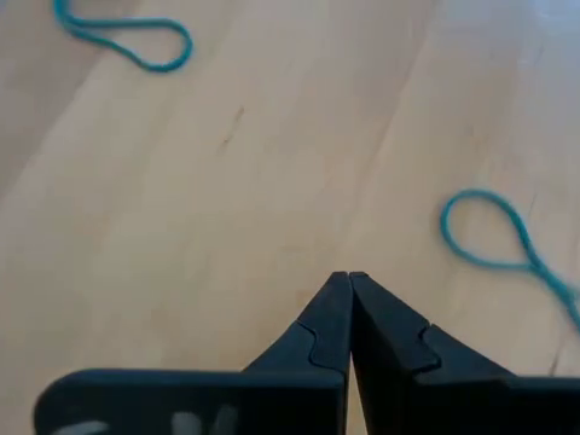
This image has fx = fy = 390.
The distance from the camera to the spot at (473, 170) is 17.9 centimetres.
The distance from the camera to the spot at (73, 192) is 16.8 centimetres.
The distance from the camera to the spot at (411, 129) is 18.4 centimetres.
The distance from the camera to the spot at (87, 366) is 14.8 centimetres.
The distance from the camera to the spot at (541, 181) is 17.8 centimetres.
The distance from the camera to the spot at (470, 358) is 6.0 centimetres.
